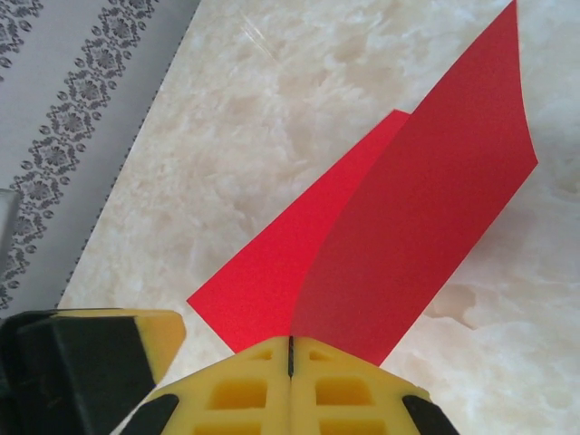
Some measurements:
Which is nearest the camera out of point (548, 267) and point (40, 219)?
Point (548, 267), by the look of it.
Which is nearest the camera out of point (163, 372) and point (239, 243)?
Point (163, 372), by the look of it.
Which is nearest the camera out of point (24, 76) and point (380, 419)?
Point (380, 419), by the look of it.
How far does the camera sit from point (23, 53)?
0.50m, roughly.
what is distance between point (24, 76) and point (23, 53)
My estimate is 0.03m.
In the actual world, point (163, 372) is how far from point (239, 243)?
About 0.20m.
